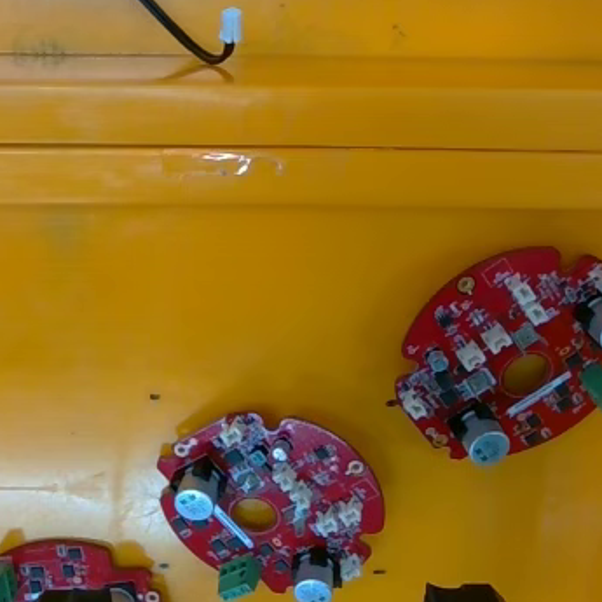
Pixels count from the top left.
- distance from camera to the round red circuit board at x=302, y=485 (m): 0.27
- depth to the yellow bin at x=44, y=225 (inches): 10
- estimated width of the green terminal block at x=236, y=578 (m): 0.02
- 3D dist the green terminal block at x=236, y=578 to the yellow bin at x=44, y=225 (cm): 16
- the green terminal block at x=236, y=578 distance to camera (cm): 29
